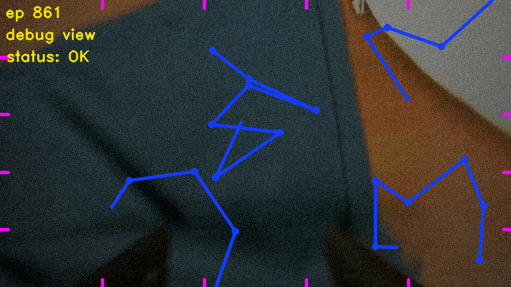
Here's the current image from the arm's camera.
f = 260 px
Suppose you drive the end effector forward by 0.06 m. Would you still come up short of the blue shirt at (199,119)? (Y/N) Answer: Y
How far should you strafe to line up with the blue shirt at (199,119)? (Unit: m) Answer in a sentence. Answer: Measured left/right from the fingertips, the blue shirt at (199,119) sits 0.048 m to the left.
